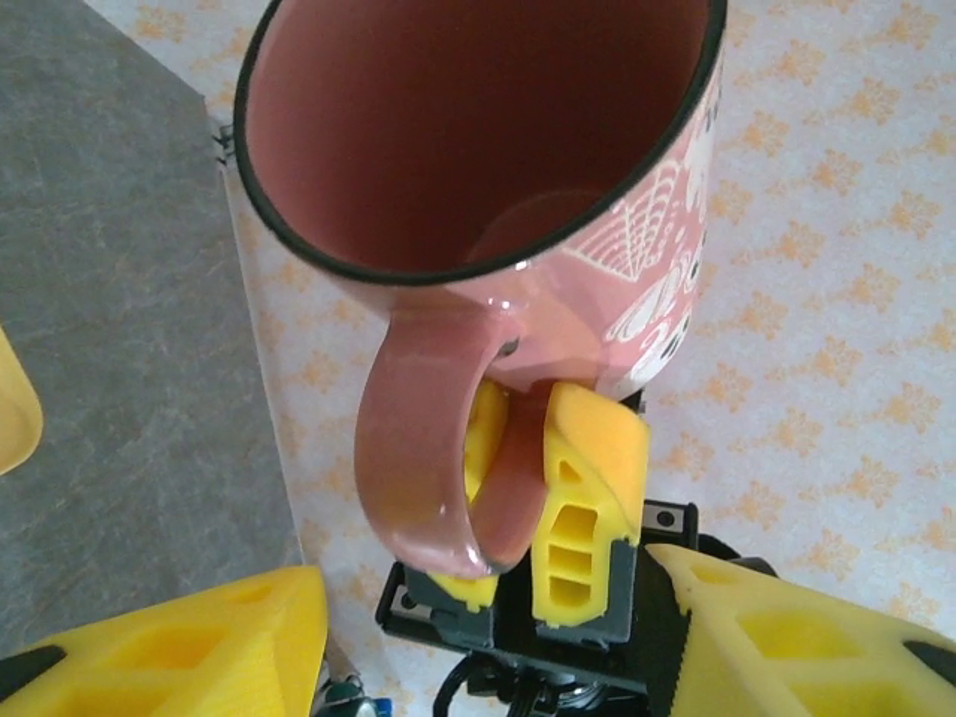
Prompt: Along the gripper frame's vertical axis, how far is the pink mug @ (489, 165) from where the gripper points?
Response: up 1.9 inches

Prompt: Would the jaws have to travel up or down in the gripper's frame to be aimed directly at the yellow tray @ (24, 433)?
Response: down

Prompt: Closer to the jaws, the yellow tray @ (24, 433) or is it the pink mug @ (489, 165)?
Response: pink mug

